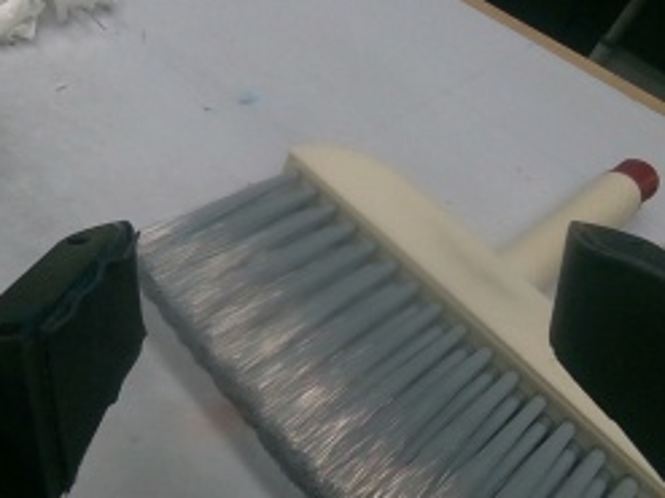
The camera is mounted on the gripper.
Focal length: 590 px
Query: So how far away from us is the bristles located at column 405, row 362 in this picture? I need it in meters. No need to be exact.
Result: 0.16 m
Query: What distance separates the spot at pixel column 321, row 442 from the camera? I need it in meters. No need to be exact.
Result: 0.14 m
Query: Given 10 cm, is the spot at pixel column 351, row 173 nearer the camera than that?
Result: no
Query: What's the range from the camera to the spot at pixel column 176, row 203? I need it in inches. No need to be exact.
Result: 8 in
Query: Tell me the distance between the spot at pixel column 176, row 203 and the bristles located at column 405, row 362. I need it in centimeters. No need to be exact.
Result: 10 cm
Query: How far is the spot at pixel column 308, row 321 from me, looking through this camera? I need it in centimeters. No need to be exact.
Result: 16 cm
